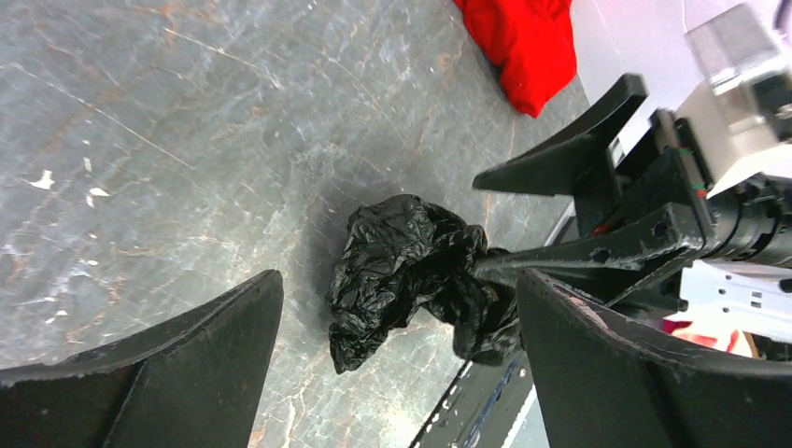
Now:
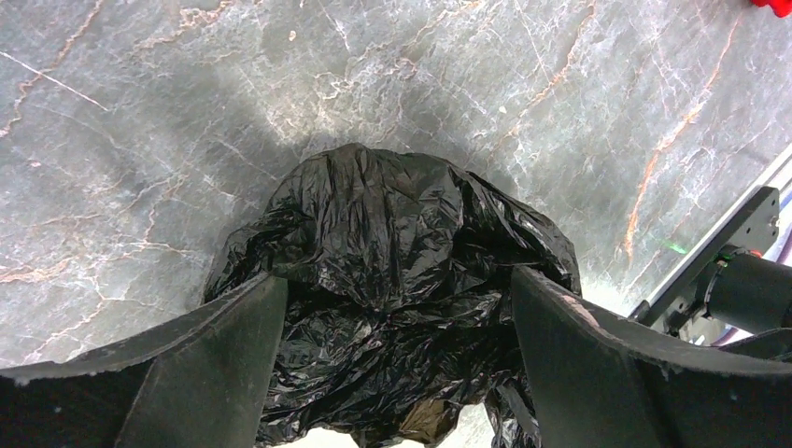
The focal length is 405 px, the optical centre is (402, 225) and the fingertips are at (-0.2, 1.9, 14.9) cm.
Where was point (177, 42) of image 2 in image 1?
[225, 138]
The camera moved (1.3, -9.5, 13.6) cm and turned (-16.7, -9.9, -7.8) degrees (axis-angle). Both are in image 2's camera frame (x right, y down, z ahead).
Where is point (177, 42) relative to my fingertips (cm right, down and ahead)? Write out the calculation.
Match in image 1: (225, 138)
Lens distortion: small
Without the rotation = (225, 138) rotated by (16.7, 9.9, 7.8) degrees = (310, -9)
Parallax in x = 310 - 177 = 133 px
Pixels from centre = 310 - 402 = -92 px
Depth = (focal length × move right - pixels from centre × move ahead) / parallax = (405 × 1.3 - (-92) × 13.6) / 133 = (526.5 - (-1251.2)) / 133 = 1777.7 / 133 = 13.4 cm
Right of the camera = (x - centre x) × depth / focal length = (177 - 402) × 13.4 / 405 = -7.4 cm
Down from the camera = (y - centre y) × depth / focal length = (42 - 225) × 13.4 / 405 = -6.1 cm
From the fingertips = (right, down, depth) - fingertips = (-7.4, -6.1, 13.4) - (-0.2, 1.9, 14.9) = (-7.2, -8.0, -1.5) cm
Between the fingers? no
